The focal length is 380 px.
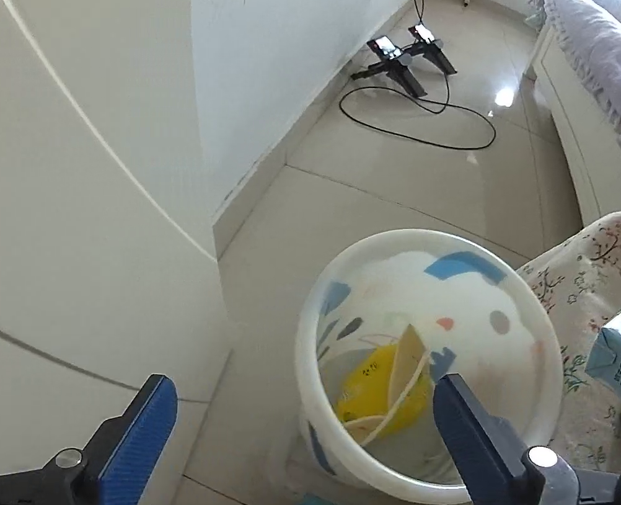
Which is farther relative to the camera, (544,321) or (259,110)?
(259,110)

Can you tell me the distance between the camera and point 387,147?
33.31 inches

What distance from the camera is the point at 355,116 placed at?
35.83 inches

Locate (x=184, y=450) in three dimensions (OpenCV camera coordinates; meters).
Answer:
(-0.149, 0.232, 0.389)

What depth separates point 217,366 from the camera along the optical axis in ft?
1.49

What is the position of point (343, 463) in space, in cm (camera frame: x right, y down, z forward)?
(1.7, 10.8, 17.3)

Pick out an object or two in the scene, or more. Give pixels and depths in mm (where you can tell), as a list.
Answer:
- crumpled yellow paper cup (384,390)
- looping cable (418,108)
- white bin (427,486): 163 mm

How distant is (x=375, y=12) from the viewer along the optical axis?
1.03 metres

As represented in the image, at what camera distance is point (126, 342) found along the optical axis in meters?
0.21

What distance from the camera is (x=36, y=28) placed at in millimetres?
83

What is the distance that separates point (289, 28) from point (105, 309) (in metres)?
0.53

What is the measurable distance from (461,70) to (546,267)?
1.22m

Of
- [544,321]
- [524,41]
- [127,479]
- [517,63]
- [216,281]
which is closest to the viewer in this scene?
[127,479]

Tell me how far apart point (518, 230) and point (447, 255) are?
0.59m

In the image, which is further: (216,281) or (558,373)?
(216,281)

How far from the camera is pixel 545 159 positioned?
954 mm

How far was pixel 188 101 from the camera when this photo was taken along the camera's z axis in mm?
205

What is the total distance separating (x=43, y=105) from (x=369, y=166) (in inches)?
28.97
